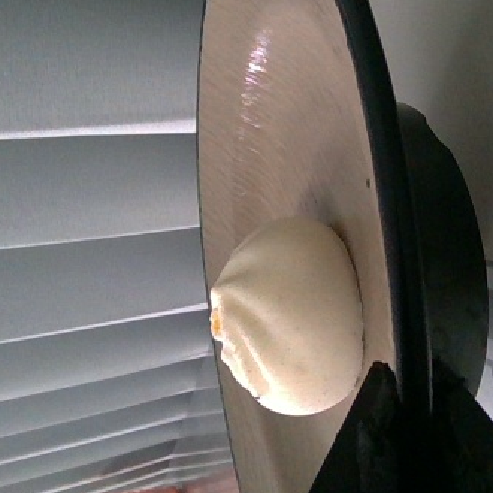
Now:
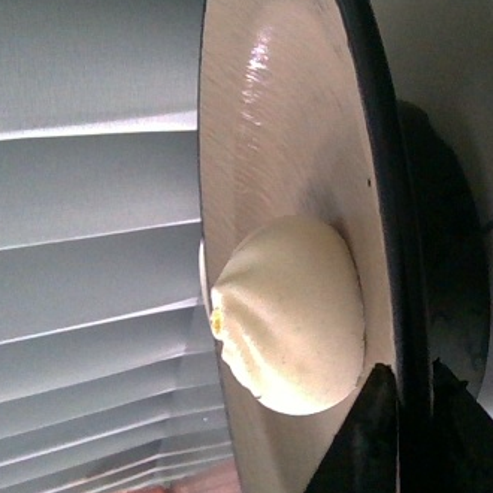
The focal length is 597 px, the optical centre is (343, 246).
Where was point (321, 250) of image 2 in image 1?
moved
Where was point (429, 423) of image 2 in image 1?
on the gripper
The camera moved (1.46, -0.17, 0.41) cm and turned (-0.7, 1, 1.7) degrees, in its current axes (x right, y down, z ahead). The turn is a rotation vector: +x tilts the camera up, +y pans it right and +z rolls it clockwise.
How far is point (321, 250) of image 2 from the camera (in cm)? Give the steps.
Match in image 1: it moved, so can't triangulate
Estimated depth ≈ 16.5 cm
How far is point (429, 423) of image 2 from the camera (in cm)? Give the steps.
Match in image 1: it moves with the camera, so can't triangulate
Estimated depth ≈ 8.0 cm
